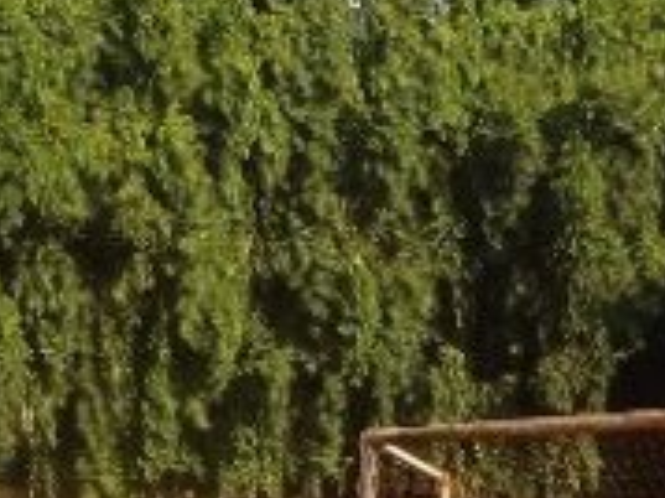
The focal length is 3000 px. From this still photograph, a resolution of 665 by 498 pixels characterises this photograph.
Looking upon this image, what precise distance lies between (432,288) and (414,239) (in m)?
0.76

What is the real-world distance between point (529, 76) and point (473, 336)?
13.5ft

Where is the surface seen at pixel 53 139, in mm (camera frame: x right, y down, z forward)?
(-3567, -1404, 38727)

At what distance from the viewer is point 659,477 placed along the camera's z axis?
40237 millimetres

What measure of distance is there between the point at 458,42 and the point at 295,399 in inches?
233

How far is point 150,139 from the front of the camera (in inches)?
1582

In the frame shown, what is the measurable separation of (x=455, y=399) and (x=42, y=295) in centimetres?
743

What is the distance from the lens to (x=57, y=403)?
131ft

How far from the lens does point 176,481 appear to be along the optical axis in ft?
140

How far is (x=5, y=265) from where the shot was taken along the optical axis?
39391mm

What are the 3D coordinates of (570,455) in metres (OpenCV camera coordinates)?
(3.46, 3.00, 43.53)

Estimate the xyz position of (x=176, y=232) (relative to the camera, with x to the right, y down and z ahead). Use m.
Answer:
(-2.07, -0.22, 40.02)

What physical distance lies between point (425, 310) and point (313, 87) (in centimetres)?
364

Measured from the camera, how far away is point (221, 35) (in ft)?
136

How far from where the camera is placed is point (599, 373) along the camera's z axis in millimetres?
44997

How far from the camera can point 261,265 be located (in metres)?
42.2

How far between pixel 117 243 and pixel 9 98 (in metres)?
2.70

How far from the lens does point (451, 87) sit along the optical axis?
145 ft
